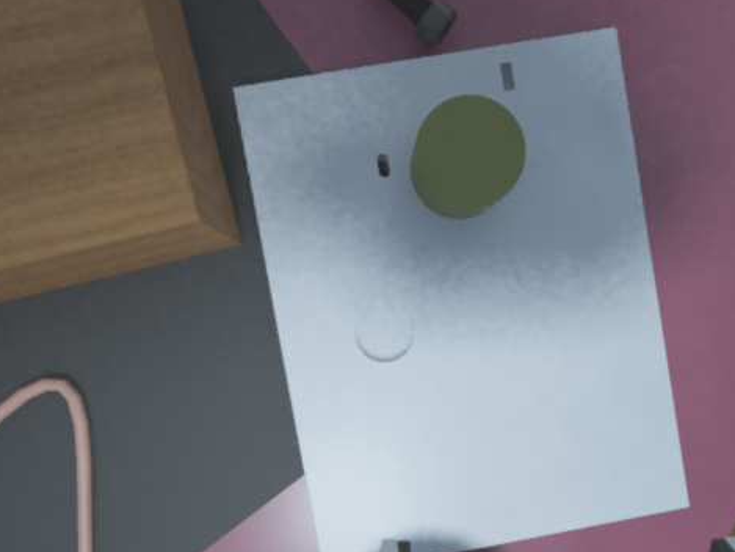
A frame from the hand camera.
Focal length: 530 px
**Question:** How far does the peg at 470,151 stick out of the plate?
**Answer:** 1.0 inches

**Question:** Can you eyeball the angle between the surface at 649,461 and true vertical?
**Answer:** 90°

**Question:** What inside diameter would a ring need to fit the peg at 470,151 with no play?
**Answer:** 1.7 inches

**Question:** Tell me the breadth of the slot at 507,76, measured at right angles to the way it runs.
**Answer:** 0.2 inches

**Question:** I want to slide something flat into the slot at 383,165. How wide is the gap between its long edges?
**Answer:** 0.2 inches

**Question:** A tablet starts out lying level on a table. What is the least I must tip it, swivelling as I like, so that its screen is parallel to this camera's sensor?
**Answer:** 4°

